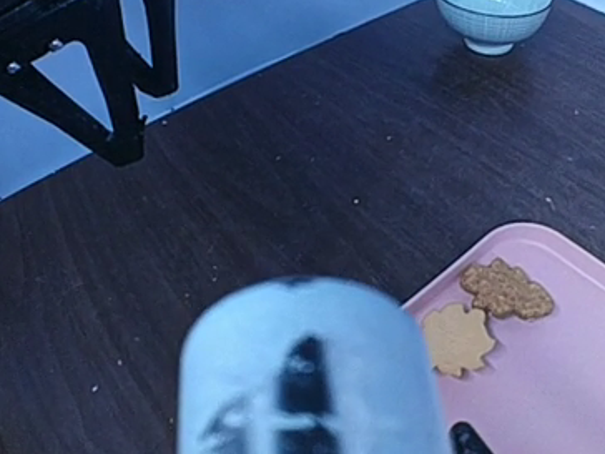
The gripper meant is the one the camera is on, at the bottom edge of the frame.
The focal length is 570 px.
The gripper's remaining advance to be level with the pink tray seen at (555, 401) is twelve centimetres.
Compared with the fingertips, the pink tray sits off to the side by eleven centimetres to the right.
